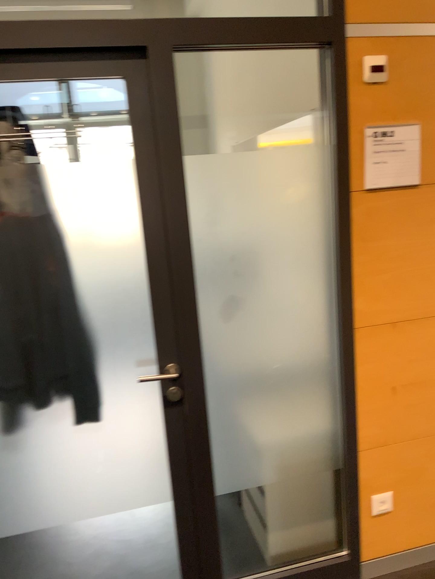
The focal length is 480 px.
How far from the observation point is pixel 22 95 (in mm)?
1423

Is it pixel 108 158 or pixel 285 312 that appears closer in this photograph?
pixel 108 158

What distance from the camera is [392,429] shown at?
6.28ft

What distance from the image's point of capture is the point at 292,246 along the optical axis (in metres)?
1.70

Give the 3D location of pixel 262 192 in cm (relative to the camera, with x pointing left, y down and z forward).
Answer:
(-16, -31, 164)

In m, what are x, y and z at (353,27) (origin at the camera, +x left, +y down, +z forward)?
(-0.46, -0.86, 1.60)

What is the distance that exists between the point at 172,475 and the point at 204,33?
1.48m

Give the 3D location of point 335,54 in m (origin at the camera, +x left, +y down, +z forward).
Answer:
(-0.39, -0.76, 1.59)

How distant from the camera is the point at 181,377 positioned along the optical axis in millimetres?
1647

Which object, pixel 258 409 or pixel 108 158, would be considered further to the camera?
pixel 258 409

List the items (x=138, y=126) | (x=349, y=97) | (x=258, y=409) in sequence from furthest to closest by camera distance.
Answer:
(x=258, y=409) > (x=349, y=97) > (x=138, y=126)

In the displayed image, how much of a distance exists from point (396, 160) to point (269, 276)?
61 centimetres

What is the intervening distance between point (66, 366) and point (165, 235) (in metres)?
0.56

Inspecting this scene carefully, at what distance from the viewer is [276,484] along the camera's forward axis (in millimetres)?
1986

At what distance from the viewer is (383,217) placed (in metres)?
1.74

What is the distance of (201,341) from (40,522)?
829 mm

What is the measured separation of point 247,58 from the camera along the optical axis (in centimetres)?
361

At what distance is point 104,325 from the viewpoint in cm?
160

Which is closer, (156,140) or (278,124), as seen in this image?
(156,140)

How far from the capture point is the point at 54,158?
4.87 feet

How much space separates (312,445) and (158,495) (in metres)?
0.65

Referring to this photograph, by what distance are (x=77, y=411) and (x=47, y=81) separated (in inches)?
42.0

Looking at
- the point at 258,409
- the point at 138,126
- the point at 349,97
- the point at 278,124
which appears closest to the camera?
the point at 138,126
